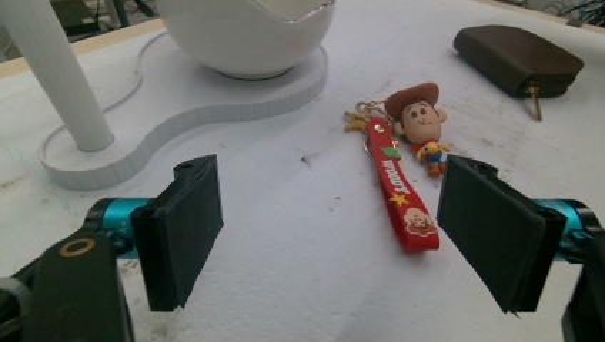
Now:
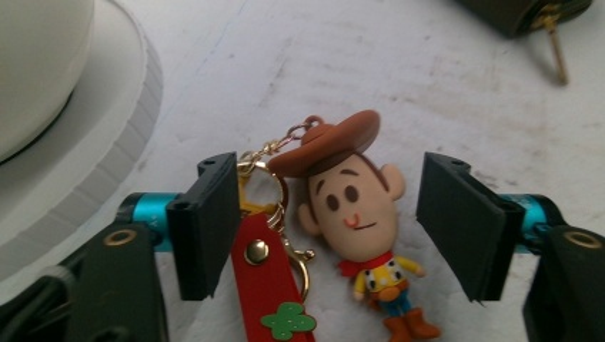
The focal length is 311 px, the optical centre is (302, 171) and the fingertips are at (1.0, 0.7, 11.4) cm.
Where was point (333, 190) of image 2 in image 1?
[415, 109]
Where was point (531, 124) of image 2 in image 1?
[516, 129]
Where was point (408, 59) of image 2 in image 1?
[455, 93]
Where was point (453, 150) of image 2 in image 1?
[471, 129]
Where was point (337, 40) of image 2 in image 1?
[418, 78]
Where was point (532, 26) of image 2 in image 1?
[525, 92]
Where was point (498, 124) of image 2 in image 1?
[498, 126]
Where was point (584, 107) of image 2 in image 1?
[547, 130]
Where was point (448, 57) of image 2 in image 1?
[477, 97]
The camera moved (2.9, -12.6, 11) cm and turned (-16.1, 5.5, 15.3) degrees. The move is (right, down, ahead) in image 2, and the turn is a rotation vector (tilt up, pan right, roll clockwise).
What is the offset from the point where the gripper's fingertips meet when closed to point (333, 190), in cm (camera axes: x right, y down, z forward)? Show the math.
In image 1: (415, 109)
Lens distortion: small
With the camera's turn undone = (415, 109) rotated by (16.1, -5.5, -15.3) degrees = (359, -13)
Parallax in y = -13 - 190 = -203 px
Pixels from centre = -13 - 171 = -184 px
Depth = (focal length · move down - pixels from centre · move ahead) / parallax = (311 · (-12.6) - (-184) · 11) / (-203) = (-3918.6 - (-2024)) / (-203) = -1894.6 / (-203) = 9.3 cm
Right of the camera = (x - centre x) · depth / focal length = (333 - 302) · 9.3 / 311 = 0.9 cm
Down from the camera = (y - centre y) · depth / focal length = (190 - 171) · 9.3 / 311 = 0.6 cm
Offset = (right, down, depth) - fingertips = (0.9, 0.6, 9.3) - (1.0, 0.7, 11.4) = (-0.1, -0.1, -2.1) cm
Would closing now pinch that exact spot? yes
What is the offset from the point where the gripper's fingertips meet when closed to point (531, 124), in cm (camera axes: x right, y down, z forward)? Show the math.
In image 1: (516, 129)
Lens distortion: small
With the camera's turn undone = (516, 129) rotated by (16.1, -5.5, -15.3) degrees = (464, -16)
Parallax in y = -16 - 124 = -140 px
Pixels from centre = -16 - 171 = -187 px
Depth = (focal length · move down - pixels from centre · move ahead) / parallax = (311 · (-12.6) - (-187) · 11) / (-140) = (-3918.6 - (-2057)) / (-140) = -1861.6 / (-140) = 13.3 cm
Right of the camera = (x - centre x) · depth / focal length = (531 - 302) · 13.3 / 311 = 9.8 cm
Down from the camera = (y - centre y) · depth / focal length = (124 - 171) · 13.3 / 311 = -2.0 cm
Offset = (right, down, depth) - fingertips = (9.8, -2.0, 13.3) - (1.0, 0.7, 11.4) = (8.8, -2.7, 1.9) cm
Would closing now pinch that exact spot? no
